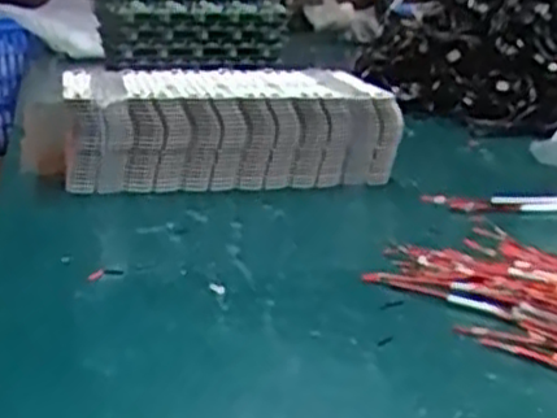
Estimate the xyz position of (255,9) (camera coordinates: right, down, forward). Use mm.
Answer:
(-29, -249, 1087)

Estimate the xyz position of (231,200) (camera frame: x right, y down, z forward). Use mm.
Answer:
(-40, -7, 744)

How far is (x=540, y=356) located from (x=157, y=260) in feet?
0.855

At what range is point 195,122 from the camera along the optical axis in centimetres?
75.0

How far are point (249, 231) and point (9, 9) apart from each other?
1.015 m

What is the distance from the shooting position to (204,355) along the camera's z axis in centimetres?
46.7

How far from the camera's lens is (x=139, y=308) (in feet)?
1.691

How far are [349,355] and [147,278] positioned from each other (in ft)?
0.526

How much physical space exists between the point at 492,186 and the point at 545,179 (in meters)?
0.099

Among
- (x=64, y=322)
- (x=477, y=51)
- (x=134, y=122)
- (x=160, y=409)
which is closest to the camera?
(x=160, y=409)

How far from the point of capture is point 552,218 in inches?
29.24

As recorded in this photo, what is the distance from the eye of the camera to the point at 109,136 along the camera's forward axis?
73.2 centimetres

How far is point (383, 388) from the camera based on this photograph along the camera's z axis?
0.436 meters

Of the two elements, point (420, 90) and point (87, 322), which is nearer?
point (87, 322)

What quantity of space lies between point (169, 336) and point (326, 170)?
33.7cm

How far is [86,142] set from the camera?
741 mm

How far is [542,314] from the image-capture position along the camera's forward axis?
1.641ft

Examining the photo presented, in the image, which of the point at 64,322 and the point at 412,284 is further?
the point at 412,284

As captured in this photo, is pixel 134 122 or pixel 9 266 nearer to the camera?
pixel 9 266

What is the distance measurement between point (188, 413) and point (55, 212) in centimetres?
32.1

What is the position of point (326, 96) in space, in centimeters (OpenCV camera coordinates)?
(4.3, -10.1, 77.8)

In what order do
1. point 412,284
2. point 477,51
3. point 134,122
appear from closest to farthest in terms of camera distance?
1. point 412,284
2. point 134,122
3. point 477,51

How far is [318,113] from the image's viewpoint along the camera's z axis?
2.517 feet
